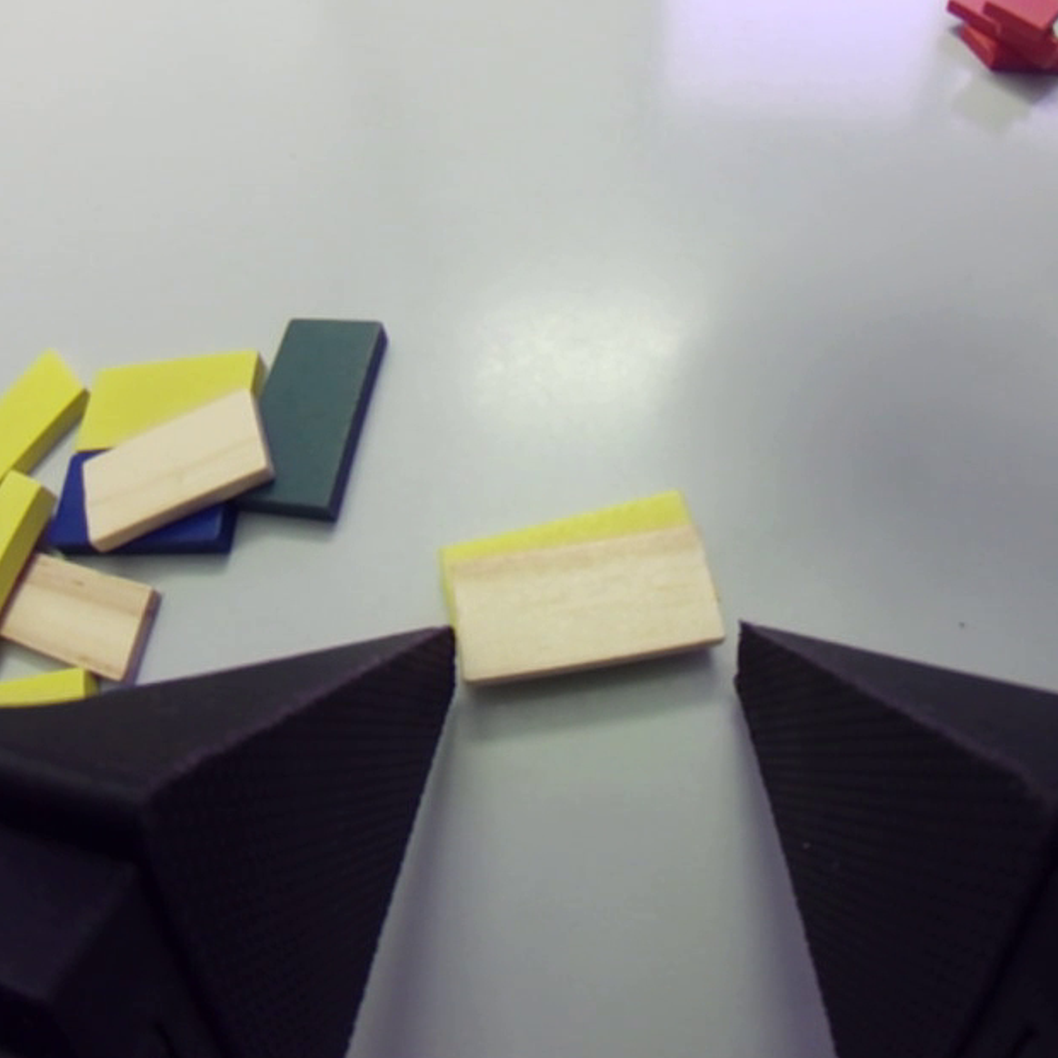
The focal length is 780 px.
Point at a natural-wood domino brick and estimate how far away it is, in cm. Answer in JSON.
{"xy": [583, 607], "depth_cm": 11.9}
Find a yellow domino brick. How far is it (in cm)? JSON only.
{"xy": [556, 527], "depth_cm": 12.4}
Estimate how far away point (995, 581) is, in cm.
12.5
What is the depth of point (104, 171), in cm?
19.4
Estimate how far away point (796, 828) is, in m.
0.10
